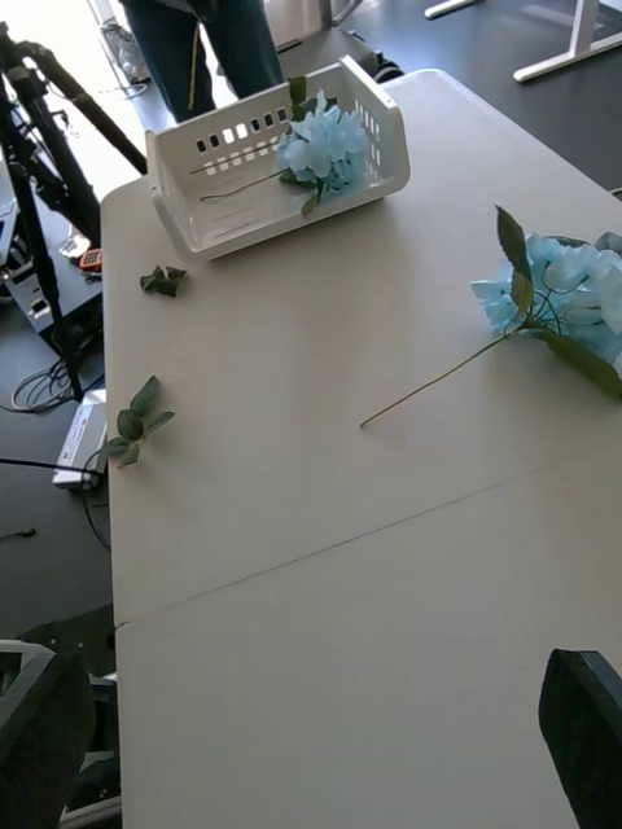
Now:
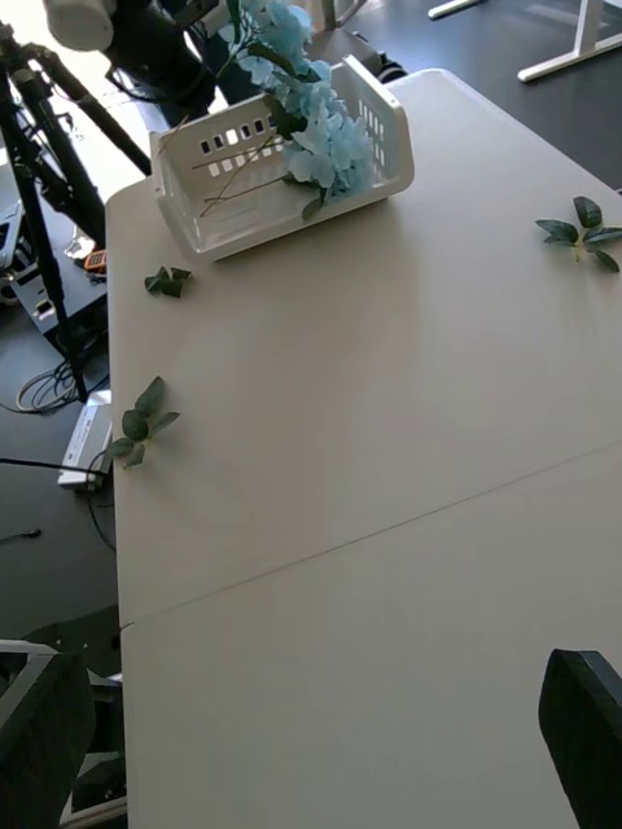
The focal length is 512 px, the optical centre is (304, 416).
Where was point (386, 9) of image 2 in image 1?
[383, 9]
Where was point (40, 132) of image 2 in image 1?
[35, 130]
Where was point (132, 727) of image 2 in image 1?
[127, 726]
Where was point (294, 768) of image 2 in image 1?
[289, 767]
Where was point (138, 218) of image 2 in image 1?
[133, 217]
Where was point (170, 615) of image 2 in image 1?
[165, 615]
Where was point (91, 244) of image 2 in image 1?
[86, 242]
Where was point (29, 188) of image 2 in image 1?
[24, 186]
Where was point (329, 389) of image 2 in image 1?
[325, 388]
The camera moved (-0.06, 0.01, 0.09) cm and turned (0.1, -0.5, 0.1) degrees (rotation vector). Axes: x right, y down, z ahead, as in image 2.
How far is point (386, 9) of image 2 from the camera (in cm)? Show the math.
In image 1: (383, 9)
Lens distortion: too large to triangulate
Depth by eye ≈ 307.9 cm
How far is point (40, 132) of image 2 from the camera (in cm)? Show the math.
In image 1: (35, 130)
Lens distortion: small
Without the rotation = (35, 130) rotated by (-0.1, 0.5, -0.1) degrees = (40, 133)
Shift in y = 133 - 132 = 1 px, too small to triangulate
Depth by eye ≈ 103.2 cm
